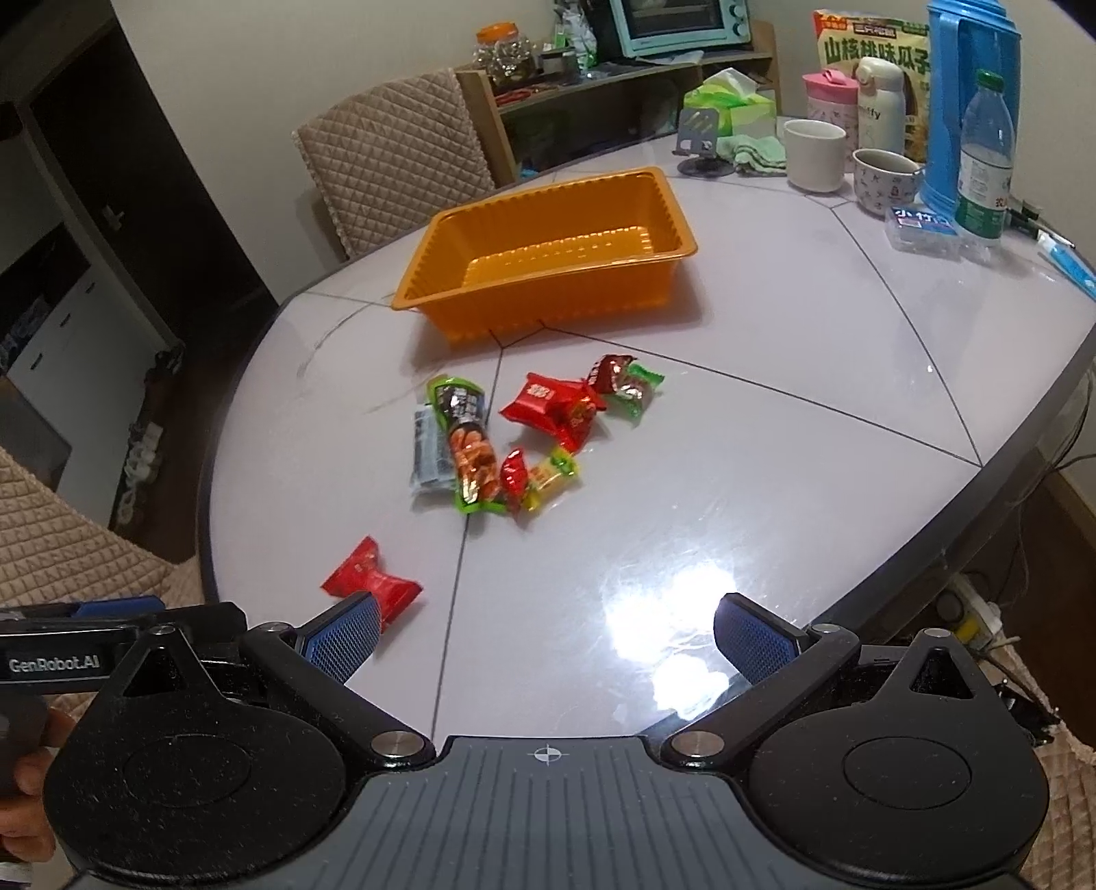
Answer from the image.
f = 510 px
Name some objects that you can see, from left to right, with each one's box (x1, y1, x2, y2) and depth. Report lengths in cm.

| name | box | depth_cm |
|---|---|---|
| beige quilted chair | [292, 69, 495, 258] | 107.1 |
| red candy packet | [321, 537, 422, 631] | 32.2 |
| orange plastic basket | [393, 168, 697, 341] | 53.8 |
| green snack packet | [427, 376, 507, 513] | 38.3 |
| clear plastic bottle | [473, 22, 537, 90] | 100.7 |
| red candy packet | [500, 373, 606, 453] | 37.2 |
| red candy packet | [500, 448, 530, 513] | 33.4 |
| green snack packet | [588, 355, 664, 420] | 37.8 |
| green tissue pack | [683, 68, 777, 139] | 60.2 |
| white mug | [784, 120, 847, 193] | 47.3 |
| patterned ceramic cup | [854, 149, 923, 216] | 42.0 |

